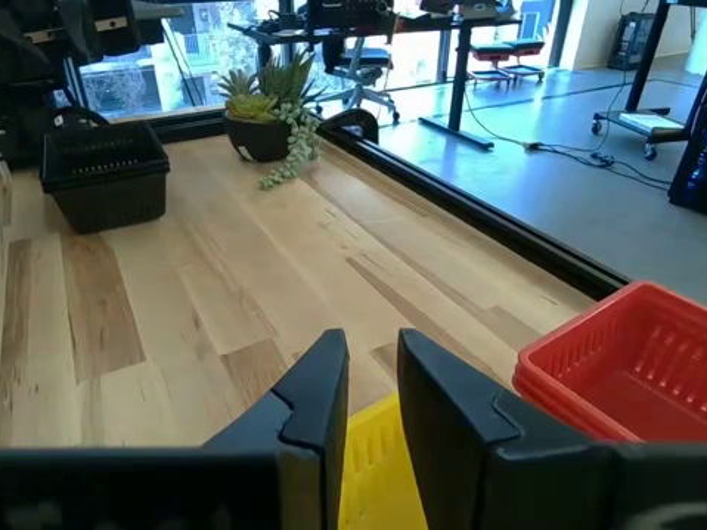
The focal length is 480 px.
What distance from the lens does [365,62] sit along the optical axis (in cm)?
355.7

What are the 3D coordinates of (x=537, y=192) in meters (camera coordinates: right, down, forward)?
(0.966, -0.380, 2.572)

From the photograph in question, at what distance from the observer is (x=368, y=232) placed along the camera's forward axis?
0.456 metres

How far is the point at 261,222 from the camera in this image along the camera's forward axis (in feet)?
1.534

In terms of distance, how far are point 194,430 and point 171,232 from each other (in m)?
0.236

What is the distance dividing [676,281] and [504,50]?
316.5 centimetres

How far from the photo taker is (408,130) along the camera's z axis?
3417mm

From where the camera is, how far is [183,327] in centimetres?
33.6

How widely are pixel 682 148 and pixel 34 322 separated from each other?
3.774m

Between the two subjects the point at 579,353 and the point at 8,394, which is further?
the point at 8,394

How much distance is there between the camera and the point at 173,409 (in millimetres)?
275

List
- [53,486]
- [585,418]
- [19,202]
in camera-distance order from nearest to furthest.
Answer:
[53,486] → [585,418] → [19,202]

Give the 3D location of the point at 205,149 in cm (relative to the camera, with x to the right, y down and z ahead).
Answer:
(-19.9, -15.5, 63.8)

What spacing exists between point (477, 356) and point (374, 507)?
0.131 meters

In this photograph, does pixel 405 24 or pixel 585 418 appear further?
pixel 405 24

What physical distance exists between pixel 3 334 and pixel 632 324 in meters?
0.403

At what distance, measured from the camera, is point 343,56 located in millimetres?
3387

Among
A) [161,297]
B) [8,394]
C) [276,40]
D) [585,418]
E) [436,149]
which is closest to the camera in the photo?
[585,418]

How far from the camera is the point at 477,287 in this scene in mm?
387

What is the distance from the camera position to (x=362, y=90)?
11.814 ft

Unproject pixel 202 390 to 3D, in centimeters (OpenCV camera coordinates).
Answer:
(-9.2, 7.7, 28.9)

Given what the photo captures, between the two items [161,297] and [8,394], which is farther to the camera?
[161,297]

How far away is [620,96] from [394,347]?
175.76 inches
